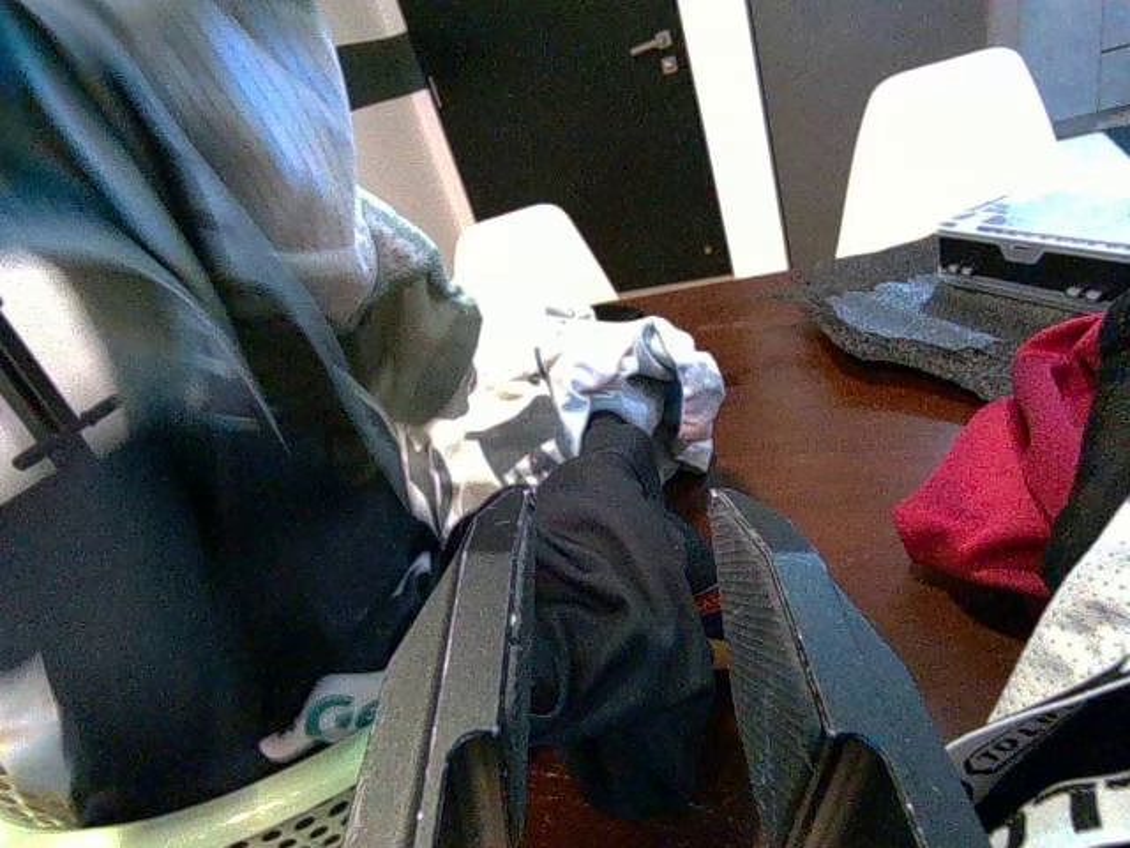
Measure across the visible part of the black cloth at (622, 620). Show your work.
Physical span ≈ 14.4 cm
Opposite edges: (621, 815), (625, 424)
Span in the image = sqrt((625 - 621)^2 + (815 - 424)^2) = 391 px
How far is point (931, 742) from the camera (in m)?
0.067
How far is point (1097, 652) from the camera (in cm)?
17.9
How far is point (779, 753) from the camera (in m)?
0.077
